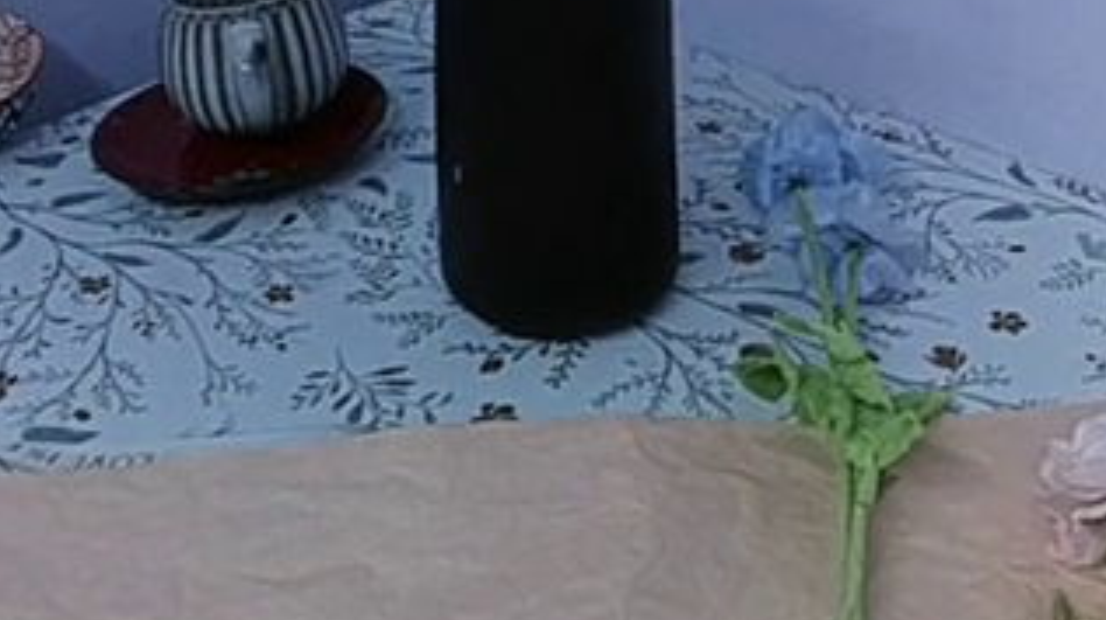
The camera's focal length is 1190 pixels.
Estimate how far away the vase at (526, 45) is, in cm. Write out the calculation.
Physical size ≈ 8.4 cm
Opposite edges: (437, 48), (671, 41)
Size in pixels = √((671 − 437)² + (48 − 41)²) = 234 px
Distance from the camera = focal length × physical size / size in pixels = 1190 × 8.4 / 234 = 42.7 cm
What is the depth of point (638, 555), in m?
0.355
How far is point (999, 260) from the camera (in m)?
0.529
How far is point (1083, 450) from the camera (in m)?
0.355
